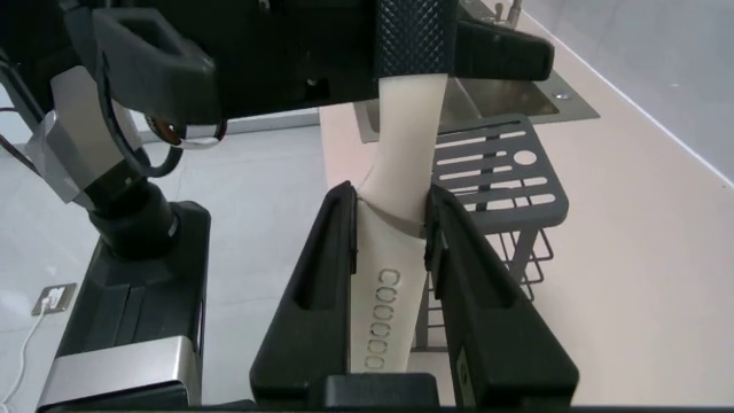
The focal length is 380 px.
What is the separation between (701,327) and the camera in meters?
0.35

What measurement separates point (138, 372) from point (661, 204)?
61.5 centimetres

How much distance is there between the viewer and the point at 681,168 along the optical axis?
47.7 centimetres

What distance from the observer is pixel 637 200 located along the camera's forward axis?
0.45 metres

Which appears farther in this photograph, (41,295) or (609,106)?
(41,295)

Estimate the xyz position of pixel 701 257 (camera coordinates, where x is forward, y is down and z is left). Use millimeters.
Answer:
(395, 55, -356)

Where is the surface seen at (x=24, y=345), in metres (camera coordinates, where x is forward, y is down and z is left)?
(1.215, 0.456, 1.109)

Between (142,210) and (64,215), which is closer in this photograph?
(142,210)

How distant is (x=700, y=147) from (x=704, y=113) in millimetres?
75

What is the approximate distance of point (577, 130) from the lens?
1.793 ft

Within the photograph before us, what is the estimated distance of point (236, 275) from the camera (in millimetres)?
1295

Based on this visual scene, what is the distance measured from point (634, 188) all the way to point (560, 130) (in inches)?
5.31

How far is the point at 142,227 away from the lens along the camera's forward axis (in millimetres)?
452

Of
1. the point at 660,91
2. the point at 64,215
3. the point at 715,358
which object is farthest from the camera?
the point at 64,215

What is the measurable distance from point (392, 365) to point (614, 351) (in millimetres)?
306

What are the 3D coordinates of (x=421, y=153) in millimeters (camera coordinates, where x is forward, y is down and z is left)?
(112, -16, -17)

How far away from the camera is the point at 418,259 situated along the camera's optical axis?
126 mm

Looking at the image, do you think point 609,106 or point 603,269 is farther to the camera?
point 609,106

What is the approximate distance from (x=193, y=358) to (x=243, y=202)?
1.19m

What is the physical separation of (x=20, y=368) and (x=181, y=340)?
3.976ft

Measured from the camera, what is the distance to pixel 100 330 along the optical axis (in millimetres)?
421

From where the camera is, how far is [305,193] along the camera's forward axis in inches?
60.84

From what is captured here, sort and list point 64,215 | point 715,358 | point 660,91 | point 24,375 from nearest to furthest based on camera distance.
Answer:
point 715,358 < point 660,91 < point 24,375 < point 64,215
